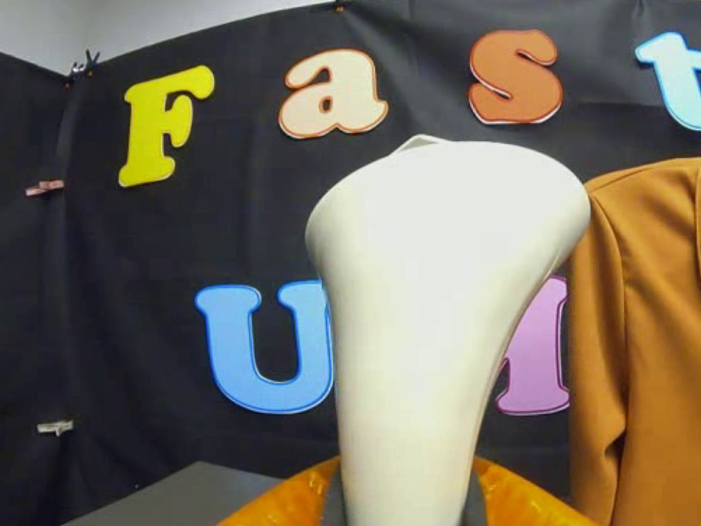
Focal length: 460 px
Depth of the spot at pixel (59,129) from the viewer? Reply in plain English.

The range from the camera to the spot at pixel (59,129) is 112.0 cm.

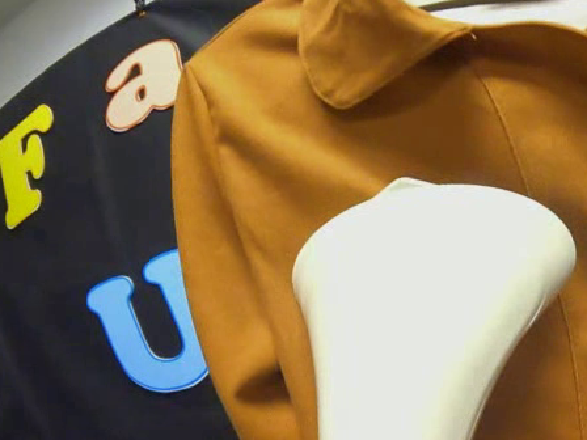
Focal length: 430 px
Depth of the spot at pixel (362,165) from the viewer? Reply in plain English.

The range from the camera to the spot at pixel (362,165) is 18.6 cm.

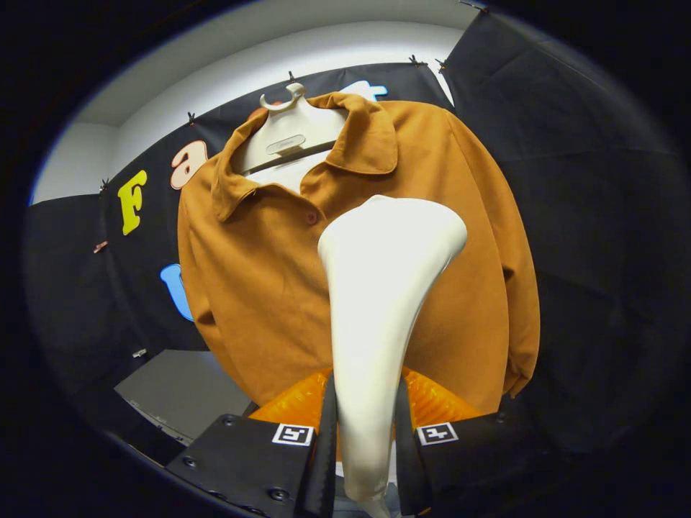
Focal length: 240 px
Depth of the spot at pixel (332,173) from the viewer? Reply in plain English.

The range from the camera to the spot at pixel (332,173) is 22.6 cm.

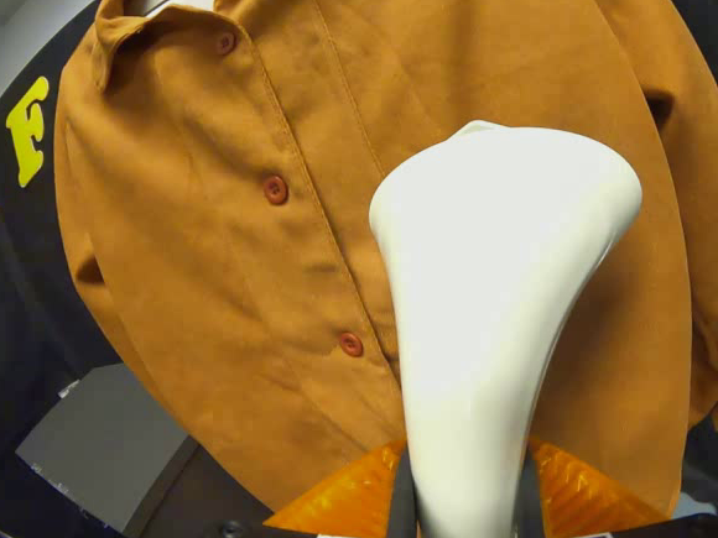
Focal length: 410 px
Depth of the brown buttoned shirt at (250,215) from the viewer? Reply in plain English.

The range from the camera to the brown buttoned shirt at (250,215) is 21.2 cm.

